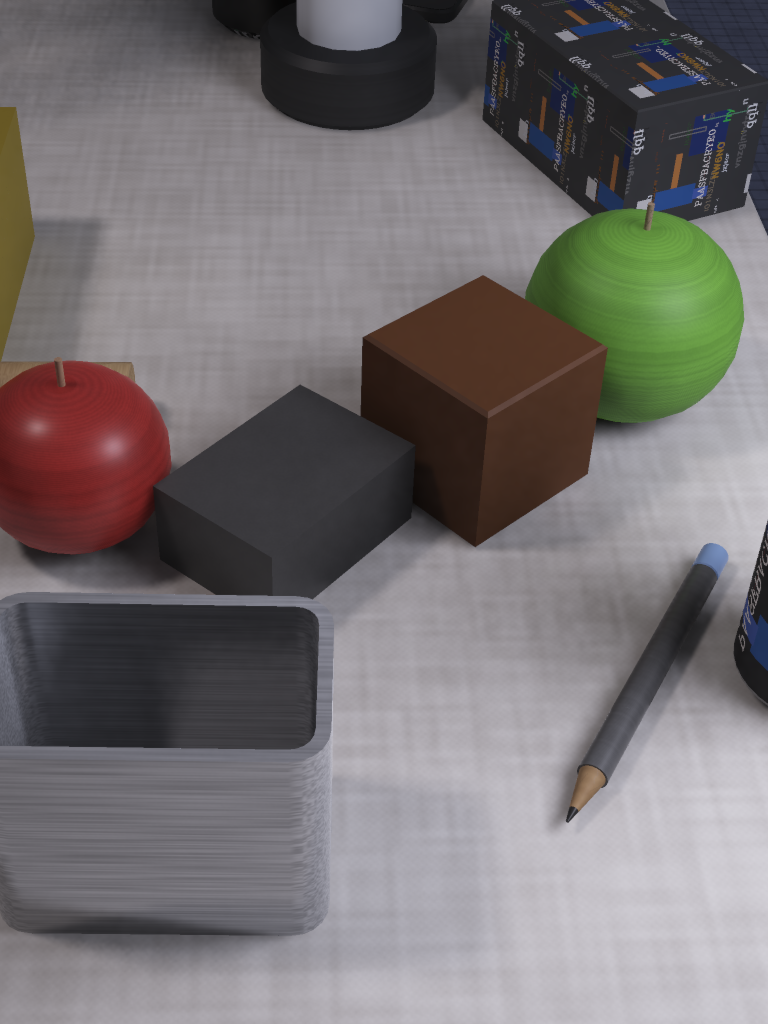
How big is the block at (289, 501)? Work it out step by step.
Real span ≈ 8.5 cm
Endpoints: (185, 574), (390, 433)
Span in pixels = √((390 - 185)² + (574 - 433)²) = 249 px
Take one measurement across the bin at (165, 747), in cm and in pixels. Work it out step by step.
Real span ≈ 9.2 cm
Endpoints: (163, 934), (167, 594)
Span in pixels = √((167 - 163)² + (934 - 594)²) = 340 px
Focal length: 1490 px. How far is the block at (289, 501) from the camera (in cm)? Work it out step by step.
Depth = focal length · real span / span in pixels = 1490 · 8.5 / 249 = 50.9 cm
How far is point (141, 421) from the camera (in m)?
0.48
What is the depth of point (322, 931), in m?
0.40
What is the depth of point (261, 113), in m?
0.75
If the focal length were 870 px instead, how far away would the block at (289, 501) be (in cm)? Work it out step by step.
Depth = focal length · real span / span in pixels = 870 · 8.5 / 249 = 29.7 cm
